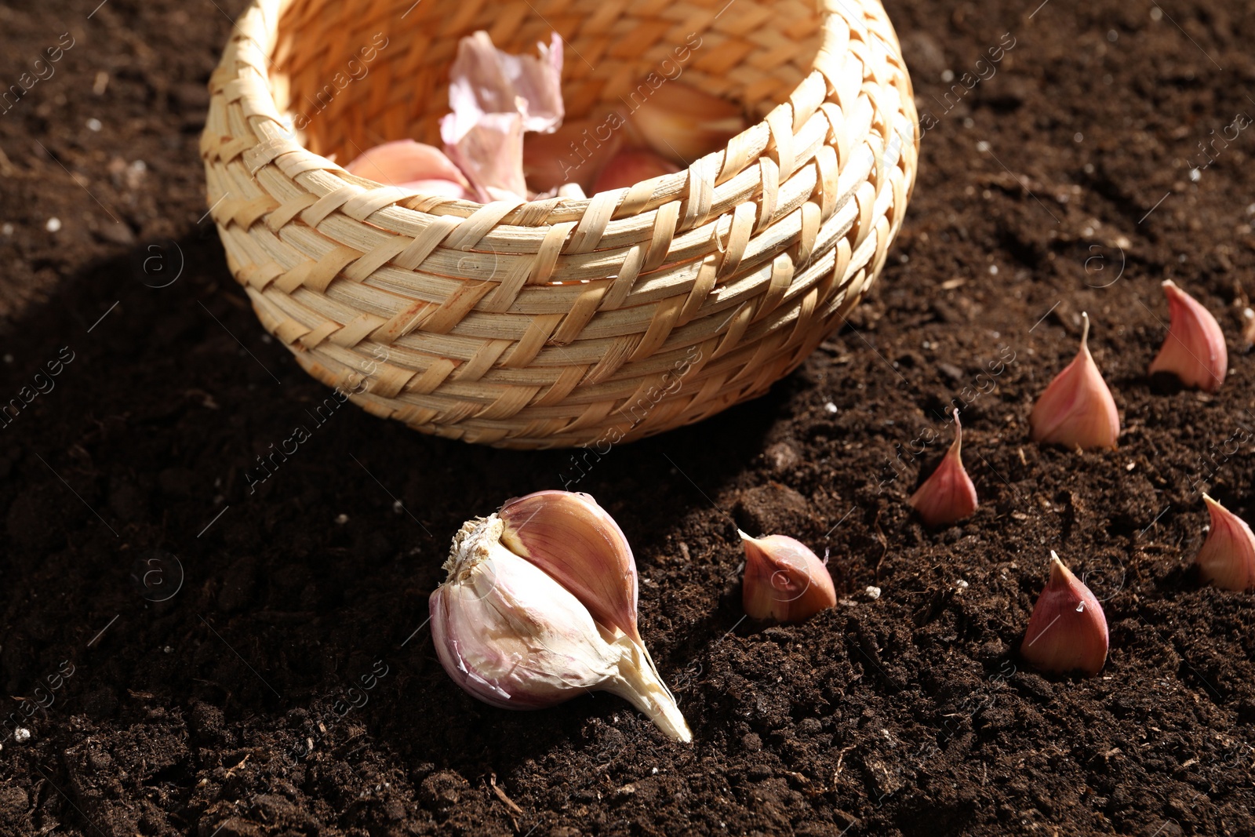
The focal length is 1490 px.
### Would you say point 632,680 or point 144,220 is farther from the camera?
Point 144,220 is the more distant one.

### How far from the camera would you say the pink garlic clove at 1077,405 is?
14.1 inches from the camera.

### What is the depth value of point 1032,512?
I'd say 13.9 inches.

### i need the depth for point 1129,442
14.4 inches or so.

